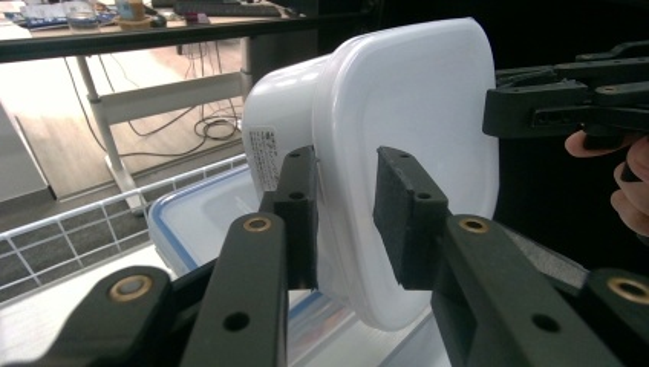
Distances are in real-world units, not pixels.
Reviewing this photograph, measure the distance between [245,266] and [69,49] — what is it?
986 mm

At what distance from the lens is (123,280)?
0.201ft

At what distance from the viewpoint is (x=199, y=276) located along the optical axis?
74 mm

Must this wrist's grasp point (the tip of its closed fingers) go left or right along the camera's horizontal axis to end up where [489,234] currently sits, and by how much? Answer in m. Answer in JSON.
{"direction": "right", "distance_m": 0.027}

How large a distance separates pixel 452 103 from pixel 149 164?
1853 millimetres

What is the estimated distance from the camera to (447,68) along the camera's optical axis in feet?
0.555

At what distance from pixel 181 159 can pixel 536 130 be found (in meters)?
1.885

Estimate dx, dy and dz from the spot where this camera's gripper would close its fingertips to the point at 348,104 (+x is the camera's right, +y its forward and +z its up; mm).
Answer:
(-1, 11, 31)

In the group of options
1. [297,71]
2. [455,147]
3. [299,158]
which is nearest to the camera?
[299,158]

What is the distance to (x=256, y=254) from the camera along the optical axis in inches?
2.62

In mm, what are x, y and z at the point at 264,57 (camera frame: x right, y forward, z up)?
(-348, 1904, 727)

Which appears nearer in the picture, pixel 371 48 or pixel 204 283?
pixel 204 283

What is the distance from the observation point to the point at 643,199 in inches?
7.23

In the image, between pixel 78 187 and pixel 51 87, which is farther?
pixel 51 87

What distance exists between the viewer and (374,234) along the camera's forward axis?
149mm

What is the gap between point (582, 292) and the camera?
6.2cm

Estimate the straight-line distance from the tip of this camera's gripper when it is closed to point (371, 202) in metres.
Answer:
0.032

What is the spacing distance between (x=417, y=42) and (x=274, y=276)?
0.440 feet

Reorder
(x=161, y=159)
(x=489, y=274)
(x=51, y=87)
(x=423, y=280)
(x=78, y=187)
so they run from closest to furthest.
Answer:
(x=489, y=274) → (x=423, y=280) → (x=78, y=187) → (x=161, y=159) → (x=51, y=87)

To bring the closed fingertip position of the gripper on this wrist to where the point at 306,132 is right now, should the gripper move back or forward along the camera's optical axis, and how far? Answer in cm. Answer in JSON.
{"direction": "forward", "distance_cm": 2.9}

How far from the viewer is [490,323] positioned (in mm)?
54

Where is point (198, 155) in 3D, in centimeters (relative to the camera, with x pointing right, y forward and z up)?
(-71.2, 187.1, 16.1)

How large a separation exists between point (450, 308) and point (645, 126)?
5.30 inches

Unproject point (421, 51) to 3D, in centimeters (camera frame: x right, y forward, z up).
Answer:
(4.6, 15.7, 6.3)

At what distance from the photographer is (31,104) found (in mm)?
2063

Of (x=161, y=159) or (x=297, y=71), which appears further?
(x=161, y=159)

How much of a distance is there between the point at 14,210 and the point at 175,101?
2.632 ft
